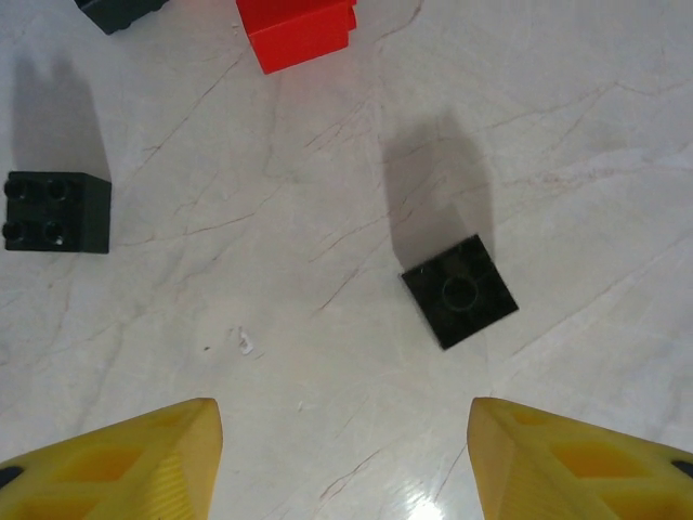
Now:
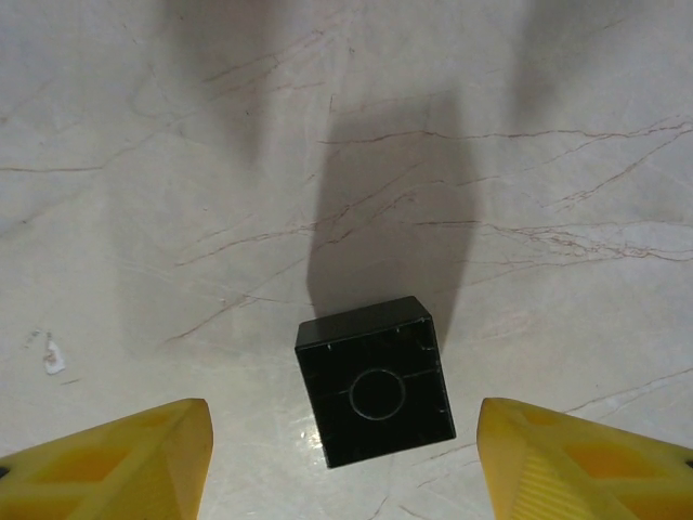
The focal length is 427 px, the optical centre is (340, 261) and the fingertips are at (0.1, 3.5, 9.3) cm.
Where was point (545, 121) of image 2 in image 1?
[511, 112]
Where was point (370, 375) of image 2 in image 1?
[452, 282]
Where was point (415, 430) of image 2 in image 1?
[491, 312]
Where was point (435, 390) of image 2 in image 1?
[497, 282]
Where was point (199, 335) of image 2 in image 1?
[334, 303]
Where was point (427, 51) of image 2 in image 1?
[426, 94]
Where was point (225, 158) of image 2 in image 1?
[324, 188]
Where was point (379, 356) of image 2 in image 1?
[454, 268]
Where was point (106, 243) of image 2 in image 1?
[264, 259]
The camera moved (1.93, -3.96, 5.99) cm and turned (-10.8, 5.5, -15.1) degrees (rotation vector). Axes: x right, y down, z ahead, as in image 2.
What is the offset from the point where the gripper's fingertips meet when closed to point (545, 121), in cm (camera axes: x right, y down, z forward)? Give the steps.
Same point in image 1: (511, 112)
Lens distortion: small
With the camera's turn undone = (511, 112) rotated by (10.8, -5.5, 15.1) degrees = (521, 72)
Parallax in y = 72 − 121 = -49 px
Pixels from centre = 72 − 261 = -189 px
Depth = (focal length × move down − pixels from centre × move ahead) / parallax = (427 × (-3.96) − (-189) × 5.99) / (-49) = (-1690.92 − (-1132.11)) / (-49) = -558.81 / (-49) = 11.4 cm
Right of the camera = (x − centre x) × depth / focal length = (545 − 340) × 11.4 / 427 = 5.5 cm
Down from the camera = (y − centre y) × depth / focal length = (121 − 261) × 11.4 / 427 = -3.7 cm
From the fingertips = (right, down, depth) − fingertips = (5.5, -3.7, 11.4) − (0.1, 3.5, 9.3) = (5.4, -7.2, 2.1) cm
Between the fingers? no
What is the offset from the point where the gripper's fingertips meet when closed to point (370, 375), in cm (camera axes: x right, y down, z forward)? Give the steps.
Same point in image 1: (452, 282)
Lens distortion: small
With the camera's turn undone = (452, 282) rotated by (10.8, -5.5, 15.1) degrees = (411, 225)
Parallax in y = 225 − 375 = -150 px
Pixels from centre = 225 − 261 = -36 px
Depth = (focal length × move down − pixels from centre × move ahead) / parallax = (427 × (-3.96) − (-36) × 5.99) / (-150) = (-1690.92 − (-215.64)) / (-150) = -1475.28 / (-150) = 9.8 cm
Right of the camera = (x − centre x) × depth / focal length = (370 − 340) × 9.8 / 427 = 0.7 cm
Down from the camera = (y − centre y) × depth / focal length = (375 − 261) × 9.8 / 427 = 2.6 cm
From the fingertips = (right, down, depth) − fingertips = (0.7, 2.6, 9.8) − (0.1, 3.5, 9.3) = (0.6, -0.9, 0.5) cm
Between the fingers? maybe
